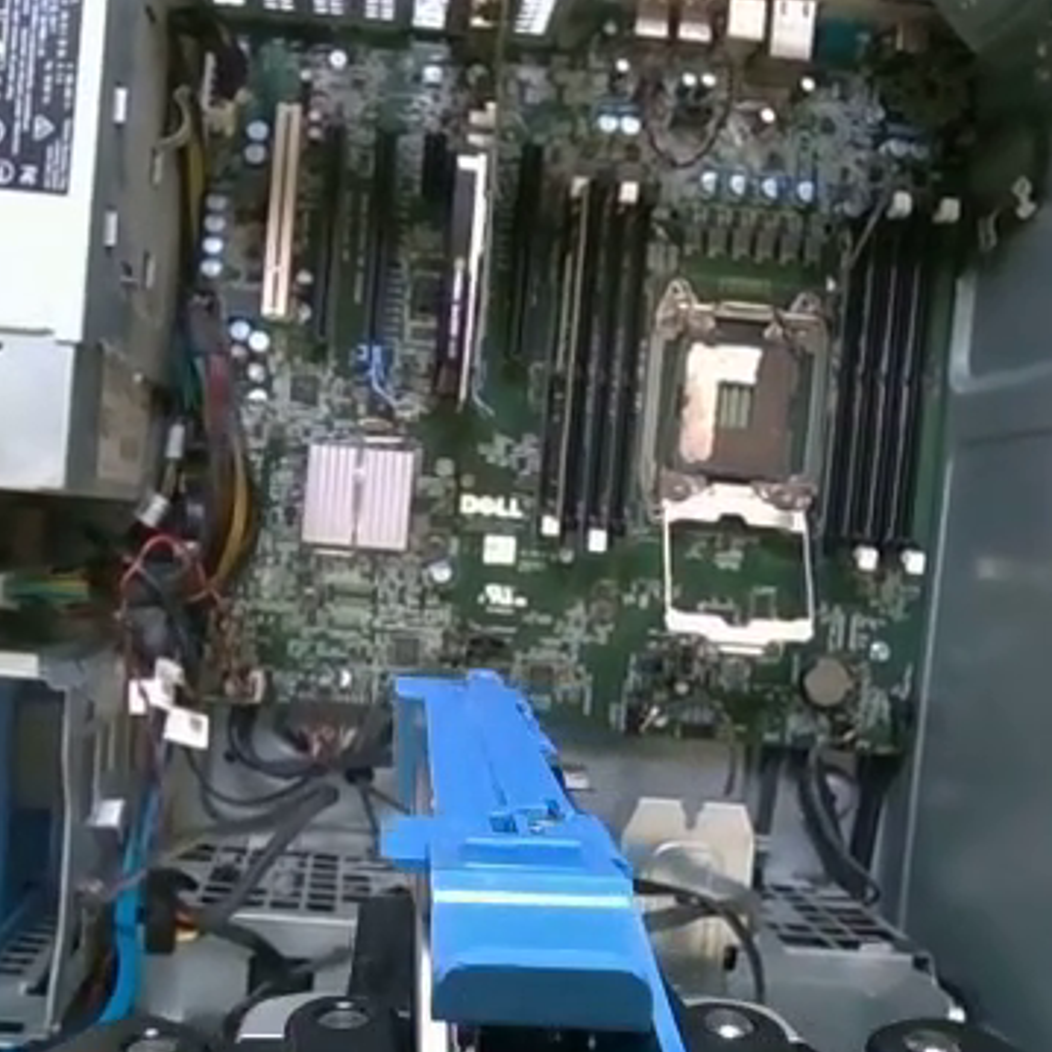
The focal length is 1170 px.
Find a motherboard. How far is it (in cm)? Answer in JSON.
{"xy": [584, 323], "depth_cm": 49.1}
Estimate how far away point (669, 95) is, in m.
0.489
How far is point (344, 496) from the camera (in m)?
0.490
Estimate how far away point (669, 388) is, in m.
0.496
